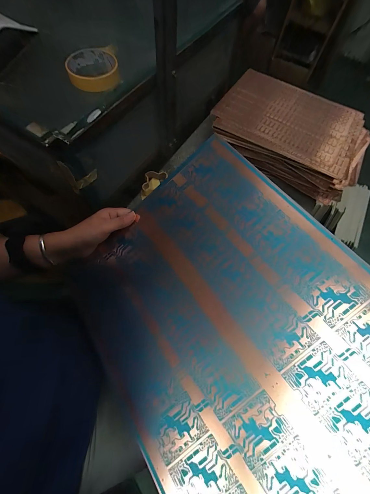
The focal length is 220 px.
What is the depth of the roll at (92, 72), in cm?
37.8
